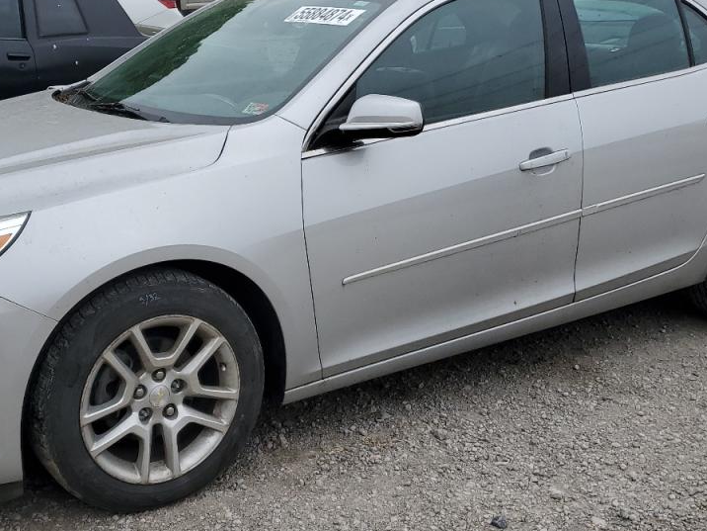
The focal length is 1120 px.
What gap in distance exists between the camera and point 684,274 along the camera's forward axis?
4.82 meters

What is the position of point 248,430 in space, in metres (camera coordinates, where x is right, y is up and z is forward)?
(-0.34, -0.53, 3.61)

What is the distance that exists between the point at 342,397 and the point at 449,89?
1.26m

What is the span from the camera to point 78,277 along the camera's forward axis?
314 cm

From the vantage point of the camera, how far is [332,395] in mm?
4439

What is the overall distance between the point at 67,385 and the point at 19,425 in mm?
177

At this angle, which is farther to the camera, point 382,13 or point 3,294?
point 382,13

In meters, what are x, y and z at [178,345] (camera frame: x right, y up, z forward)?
(-0.53, -0.24, 3.38)

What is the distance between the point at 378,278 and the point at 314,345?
1.04 feet

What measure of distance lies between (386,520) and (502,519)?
0.36 meters

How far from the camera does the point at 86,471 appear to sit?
10.7 ft

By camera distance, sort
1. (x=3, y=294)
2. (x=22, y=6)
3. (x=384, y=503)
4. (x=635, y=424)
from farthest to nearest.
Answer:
(x=22, y=6) → (x=635, y=424) → (x=384, y=503) → (x=3, y=294)

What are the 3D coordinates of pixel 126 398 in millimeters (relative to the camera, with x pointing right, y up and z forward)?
(-675, -397, 3319)

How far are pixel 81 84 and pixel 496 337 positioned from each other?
201cm

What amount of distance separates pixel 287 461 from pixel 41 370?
1.05 m

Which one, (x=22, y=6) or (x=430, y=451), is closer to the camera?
(x=430, y=451)

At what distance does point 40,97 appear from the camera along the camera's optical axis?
183 inches

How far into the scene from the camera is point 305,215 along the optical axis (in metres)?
3.60

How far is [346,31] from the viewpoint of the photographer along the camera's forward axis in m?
4.01

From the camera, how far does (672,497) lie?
3.71 metres

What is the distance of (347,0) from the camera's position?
13.9 ft

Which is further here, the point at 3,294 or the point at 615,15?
the point at 615,15

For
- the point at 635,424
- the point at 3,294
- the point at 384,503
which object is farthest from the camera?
the point at 635,424
